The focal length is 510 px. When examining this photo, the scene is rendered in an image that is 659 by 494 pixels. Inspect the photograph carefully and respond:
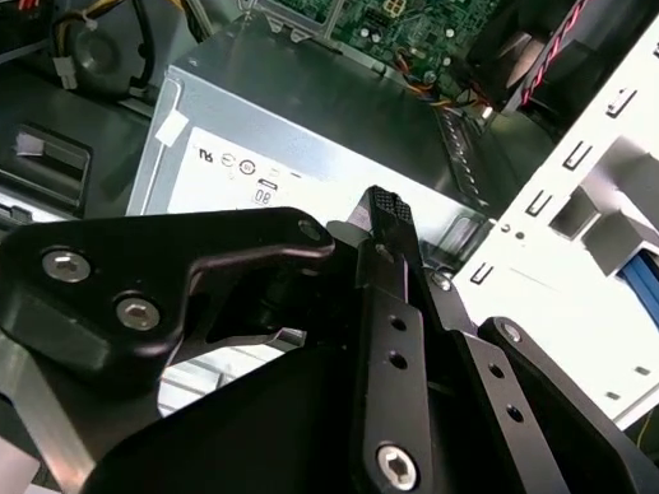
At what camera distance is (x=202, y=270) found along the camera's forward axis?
0.09 meters

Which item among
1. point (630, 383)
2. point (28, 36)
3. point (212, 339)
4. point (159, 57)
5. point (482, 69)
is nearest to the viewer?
point (212, 339)

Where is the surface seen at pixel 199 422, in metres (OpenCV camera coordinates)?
(-0.017, 0.023, 0.068)

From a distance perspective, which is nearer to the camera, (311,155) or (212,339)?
(212,339)

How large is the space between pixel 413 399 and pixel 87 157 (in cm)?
18.9

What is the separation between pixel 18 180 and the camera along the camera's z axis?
21.9 cm

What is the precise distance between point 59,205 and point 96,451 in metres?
0.18

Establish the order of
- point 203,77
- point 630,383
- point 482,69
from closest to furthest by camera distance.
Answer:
point 203,77, point 482,69, point 630,383

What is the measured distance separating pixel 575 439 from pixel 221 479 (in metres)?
0.07

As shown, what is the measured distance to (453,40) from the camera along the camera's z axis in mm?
304

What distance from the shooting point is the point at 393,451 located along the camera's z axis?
0.214ft

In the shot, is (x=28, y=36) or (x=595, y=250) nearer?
(x=28, y=36)

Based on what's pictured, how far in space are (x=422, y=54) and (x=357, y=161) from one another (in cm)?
14.1

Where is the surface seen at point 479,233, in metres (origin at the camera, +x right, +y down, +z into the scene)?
(0.064, -0.006, 0.211)

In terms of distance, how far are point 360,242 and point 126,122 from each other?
26.6 cm

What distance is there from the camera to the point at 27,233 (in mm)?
76

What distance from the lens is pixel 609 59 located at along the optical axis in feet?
0.55

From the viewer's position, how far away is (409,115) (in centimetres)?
27.8

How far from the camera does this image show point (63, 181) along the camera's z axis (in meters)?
0.22

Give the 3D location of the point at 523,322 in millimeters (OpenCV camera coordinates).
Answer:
(173, 68, 443)

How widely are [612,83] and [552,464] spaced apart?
0.14 meters

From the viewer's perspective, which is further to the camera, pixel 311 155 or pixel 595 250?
pixel 595 250

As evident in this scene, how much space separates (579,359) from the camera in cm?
46.2
